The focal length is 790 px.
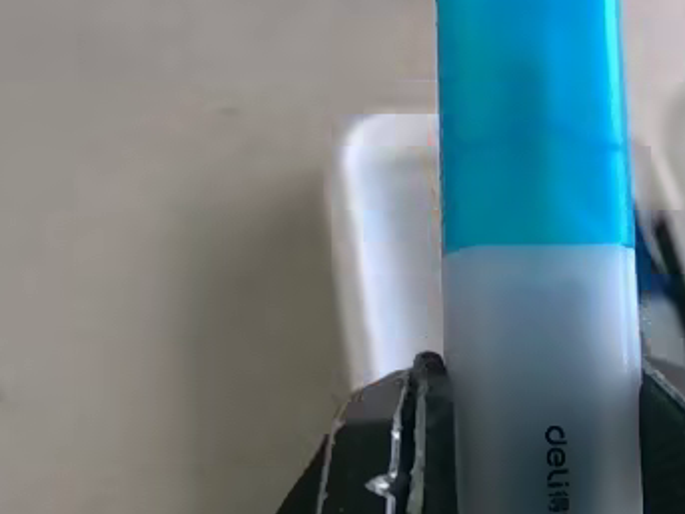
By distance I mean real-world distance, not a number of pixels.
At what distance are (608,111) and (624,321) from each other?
2.5cm

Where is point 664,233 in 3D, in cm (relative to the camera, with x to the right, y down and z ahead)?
(8.9, -0.7, 20.9)

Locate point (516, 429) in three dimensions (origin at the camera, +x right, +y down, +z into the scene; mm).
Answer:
(20, 19, 87)

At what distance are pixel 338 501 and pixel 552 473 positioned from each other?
30 mm

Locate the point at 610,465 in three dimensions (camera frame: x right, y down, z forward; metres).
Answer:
(0.030, 0.024, 0.085)

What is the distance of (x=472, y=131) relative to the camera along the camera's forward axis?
0.309 feet

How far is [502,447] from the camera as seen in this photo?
0.284 ft

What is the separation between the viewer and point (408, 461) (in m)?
0.073

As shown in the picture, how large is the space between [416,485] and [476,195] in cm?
3.7

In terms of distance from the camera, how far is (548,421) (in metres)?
0.086

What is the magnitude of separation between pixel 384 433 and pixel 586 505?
0.086 ft

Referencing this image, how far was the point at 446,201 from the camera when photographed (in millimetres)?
96

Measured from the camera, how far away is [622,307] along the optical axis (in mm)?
89

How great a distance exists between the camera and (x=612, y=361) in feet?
0.285

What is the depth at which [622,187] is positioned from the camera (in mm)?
92

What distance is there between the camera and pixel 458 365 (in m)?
0.091

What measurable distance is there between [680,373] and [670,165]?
0.434 ft
